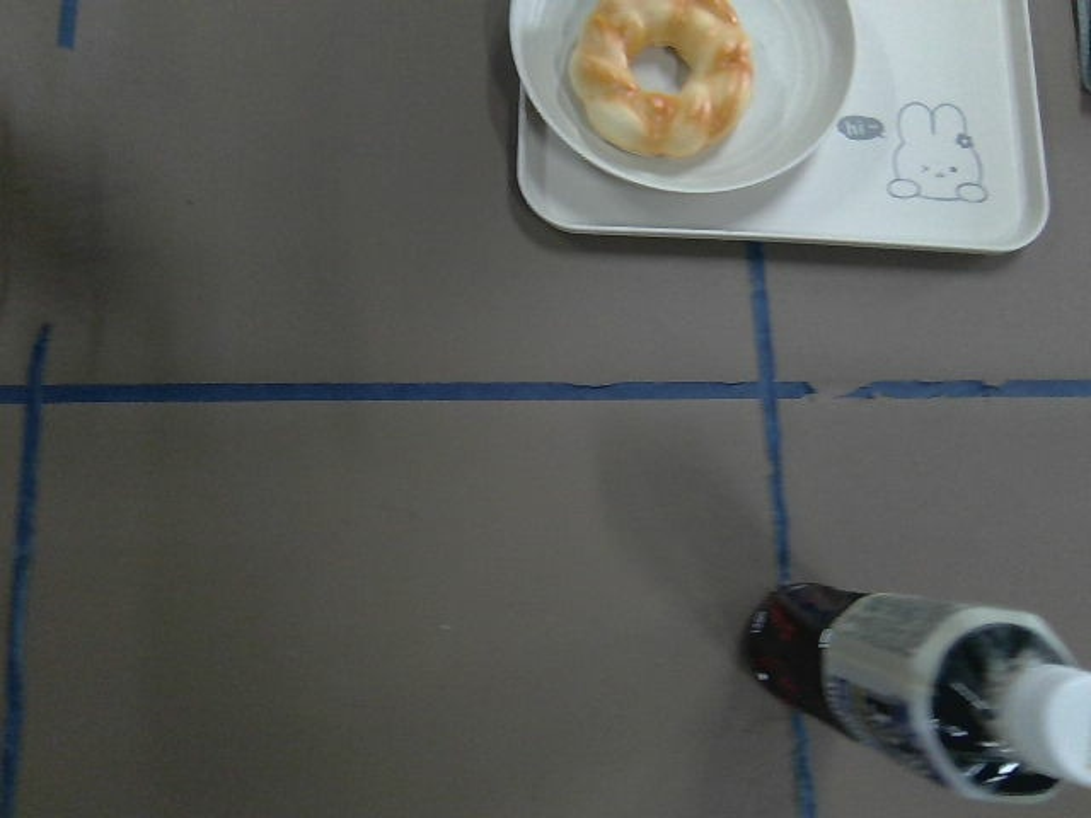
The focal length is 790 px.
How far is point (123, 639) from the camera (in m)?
0.405
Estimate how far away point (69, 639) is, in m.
0.404
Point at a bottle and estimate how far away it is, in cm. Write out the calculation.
Position in the image: (972, 694)
Edges: (910, 767), (933, 600)
Size in pixels = √((933 - 910)² + (767 - 600)²) = 169 px
True size ≈ 5.6 cm
Distance from the camera = focal length · true size / size in pixels = 790 · 5.6 / 169 = 26.2 cm
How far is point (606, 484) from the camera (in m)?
0.431
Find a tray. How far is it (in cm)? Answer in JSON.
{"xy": [941, 101], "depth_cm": 48.2}
